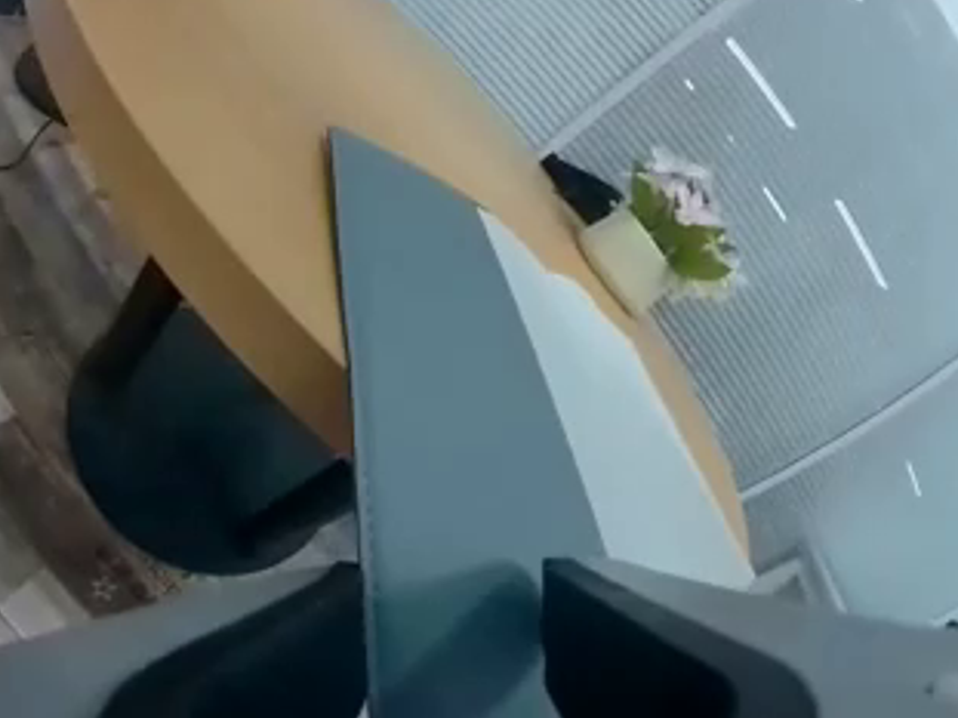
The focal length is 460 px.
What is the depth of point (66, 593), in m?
0.450
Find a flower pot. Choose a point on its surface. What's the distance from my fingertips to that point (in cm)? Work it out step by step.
Where the fingertips would meet: at (483, 548), depth: about 11.0 cm
Flower pot: at (620, 251), depth: about 52.0 cm
Forward = object depth - fingertip depth = 52.0 - 11.0 = 41.0 cm
Right of the fingertips: about 18.9 cm
Down from the fingertips: about -15.1 cm
Distance = sqrt(forward^2 + right^2 + down^2) = sqrt(41.0^2 + 18.9^2 + (-15.1)^2) = 47.6 cm
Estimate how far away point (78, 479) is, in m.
0.535
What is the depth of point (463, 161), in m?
0.350
